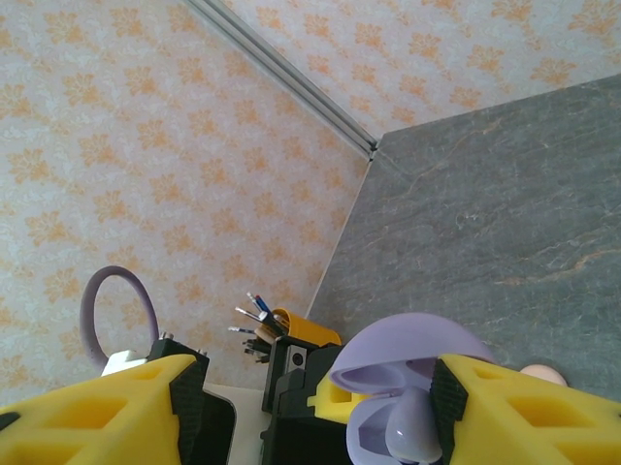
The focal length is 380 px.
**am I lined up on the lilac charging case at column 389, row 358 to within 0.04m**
yes

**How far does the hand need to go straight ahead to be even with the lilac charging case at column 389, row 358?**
0.8cm

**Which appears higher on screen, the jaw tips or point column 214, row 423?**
the jaw tips

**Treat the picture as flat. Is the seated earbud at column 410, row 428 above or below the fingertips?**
below

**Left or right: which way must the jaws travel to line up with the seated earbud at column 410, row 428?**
right

